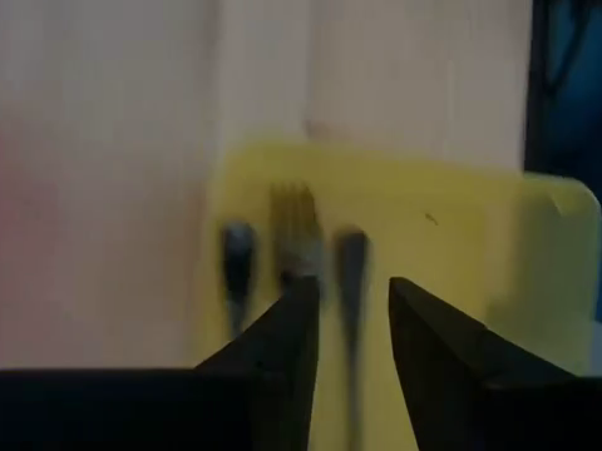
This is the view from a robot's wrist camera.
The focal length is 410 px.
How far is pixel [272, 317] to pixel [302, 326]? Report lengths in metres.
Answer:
0.007 m
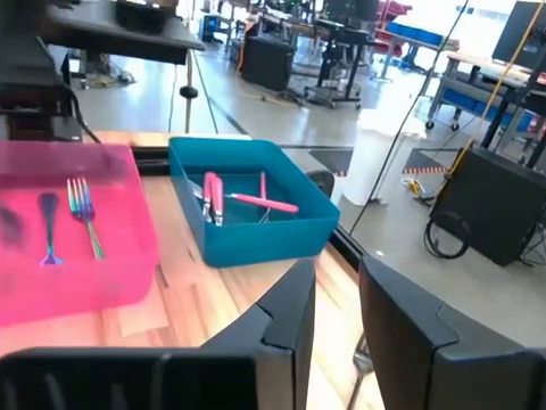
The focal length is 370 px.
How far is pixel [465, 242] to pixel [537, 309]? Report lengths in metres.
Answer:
0.507 m
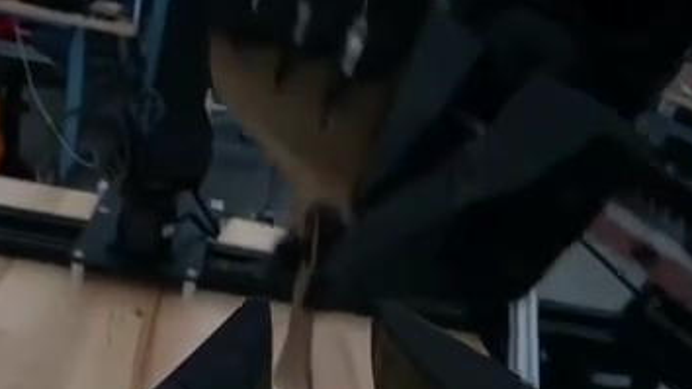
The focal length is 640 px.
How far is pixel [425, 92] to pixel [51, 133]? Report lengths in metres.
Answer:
3.170 m
